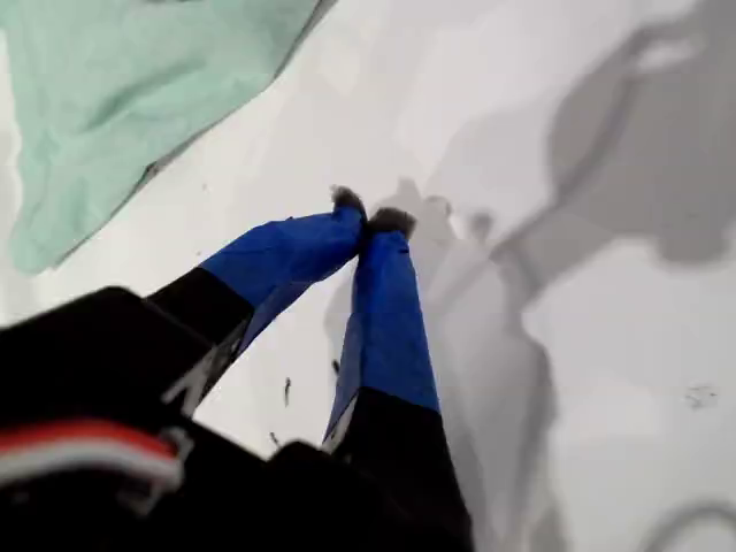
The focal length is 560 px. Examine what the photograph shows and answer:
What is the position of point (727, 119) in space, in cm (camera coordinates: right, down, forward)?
(9.3, -4.0, 14.5)

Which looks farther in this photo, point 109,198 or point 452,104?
point 109,198

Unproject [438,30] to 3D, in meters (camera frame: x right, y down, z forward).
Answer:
(0.024, -0.079, 0.182)

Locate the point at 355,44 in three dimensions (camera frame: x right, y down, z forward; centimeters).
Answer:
(-0.3, -8.2, 20.0)

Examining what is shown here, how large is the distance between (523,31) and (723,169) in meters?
0.07

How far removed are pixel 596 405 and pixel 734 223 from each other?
6.3 centimetres

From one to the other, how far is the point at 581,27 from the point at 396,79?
0.198 ft

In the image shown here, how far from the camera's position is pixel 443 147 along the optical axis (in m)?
0.19

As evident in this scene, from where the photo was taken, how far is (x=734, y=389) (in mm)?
152

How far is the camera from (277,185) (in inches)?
8.95

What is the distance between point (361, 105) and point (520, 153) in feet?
0.20

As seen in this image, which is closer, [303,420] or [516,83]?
[516,83]

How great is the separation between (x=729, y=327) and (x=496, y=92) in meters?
0.09

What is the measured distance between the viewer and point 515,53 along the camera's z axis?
17.0 centimetres

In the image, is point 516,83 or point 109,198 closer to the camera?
point 516,83

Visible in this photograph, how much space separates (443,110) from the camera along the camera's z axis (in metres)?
0.18

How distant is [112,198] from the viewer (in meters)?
0.28

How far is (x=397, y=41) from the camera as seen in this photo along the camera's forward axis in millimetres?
191

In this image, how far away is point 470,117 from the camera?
18.0 cm

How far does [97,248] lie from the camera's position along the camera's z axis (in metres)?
0.30

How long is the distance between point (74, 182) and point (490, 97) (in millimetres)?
228
